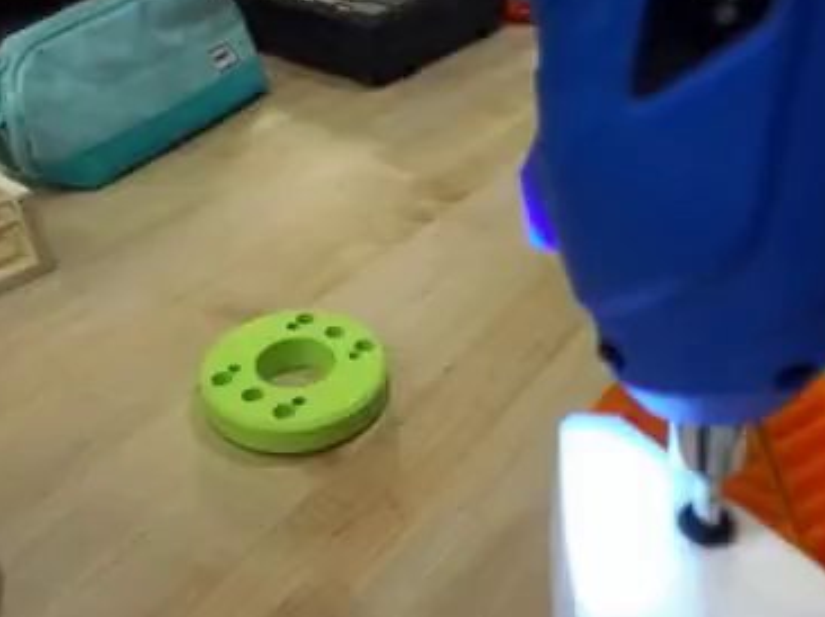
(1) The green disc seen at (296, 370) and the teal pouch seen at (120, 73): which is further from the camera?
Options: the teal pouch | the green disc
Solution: the teal pouch
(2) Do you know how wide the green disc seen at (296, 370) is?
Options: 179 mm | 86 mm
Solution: 86 mm
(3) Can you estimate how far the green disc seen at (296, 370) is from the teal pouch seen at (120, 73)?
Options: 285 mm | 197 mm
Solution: 285 mm
